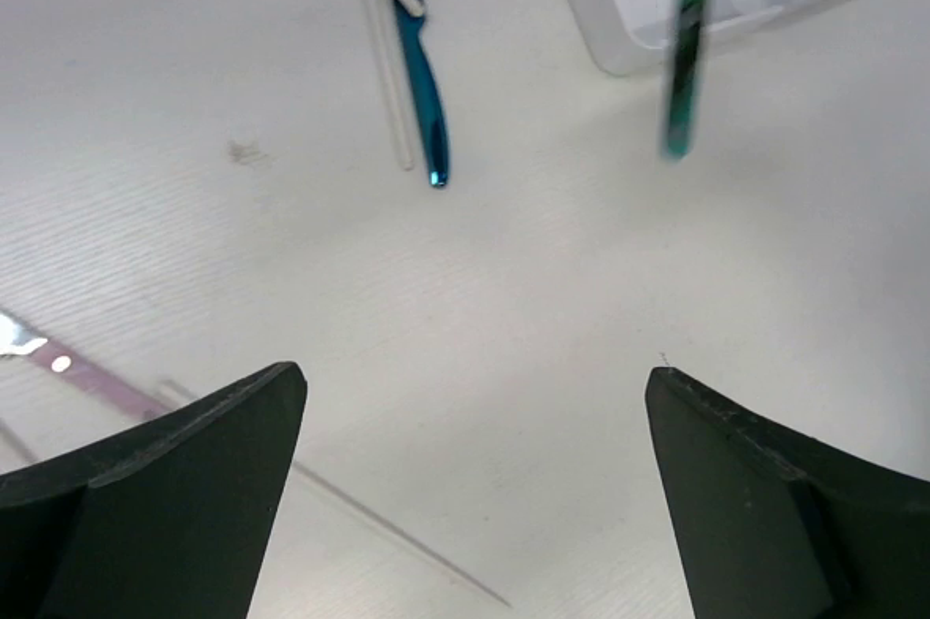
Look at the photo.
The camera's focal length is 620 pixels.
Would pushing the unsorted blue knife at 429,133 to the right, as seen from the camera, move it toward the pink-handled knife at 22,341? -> No.
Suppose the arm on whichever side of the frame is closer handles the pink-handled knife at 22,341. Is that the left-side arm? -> Yes.
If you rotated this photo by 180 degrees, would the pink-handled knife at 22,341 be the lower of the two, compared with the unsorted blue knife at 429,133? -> No.
